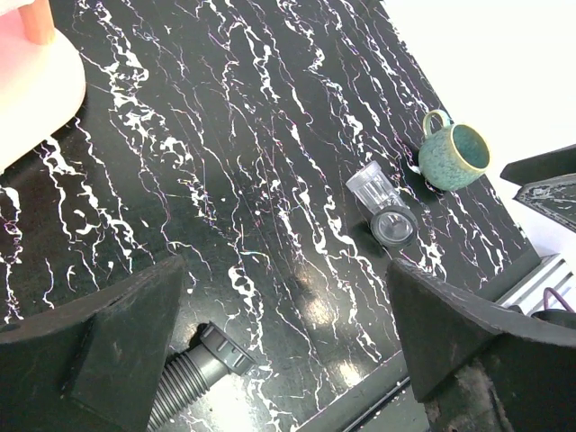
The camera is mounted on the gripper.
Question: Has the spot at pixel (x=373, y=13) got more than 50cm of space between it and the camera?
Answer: Yep.

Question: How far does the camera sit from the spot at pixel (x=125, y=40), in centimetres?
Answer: Its depth is about 48.8cm.

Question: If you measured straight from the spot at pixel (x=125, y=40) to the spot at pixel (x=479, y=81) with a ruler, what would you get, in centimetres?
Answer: ~67.0cm

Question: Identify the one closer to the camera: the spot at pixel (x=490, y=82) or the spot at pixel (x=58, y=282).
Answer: The closer one is the spot at pixel (x=58, y=282).

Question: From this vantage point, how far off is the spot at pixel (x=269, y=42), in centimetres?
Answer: The spot at pixel (x=269, y=42) sits about 59.9cm away.

